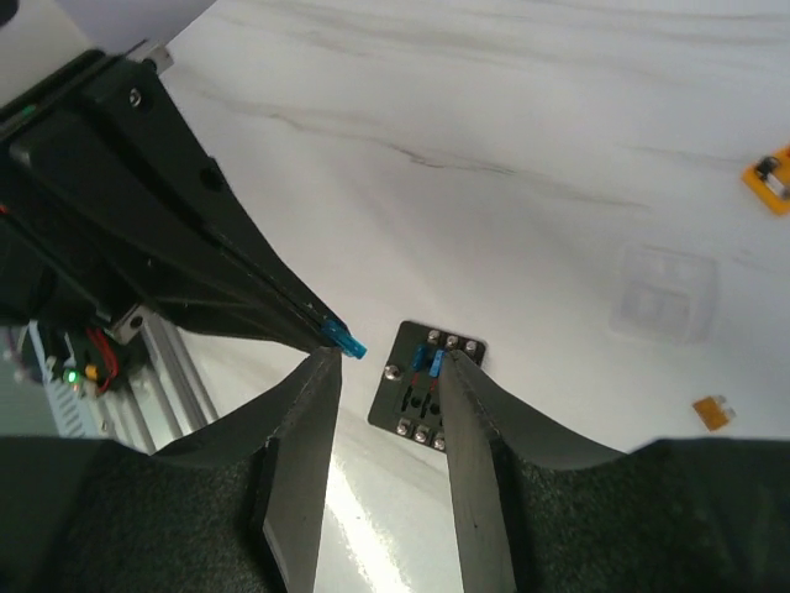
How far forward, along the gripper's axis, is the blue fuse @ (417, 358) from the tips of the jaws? ~12 cm
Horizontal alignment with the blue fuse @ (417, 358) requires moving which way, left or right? right
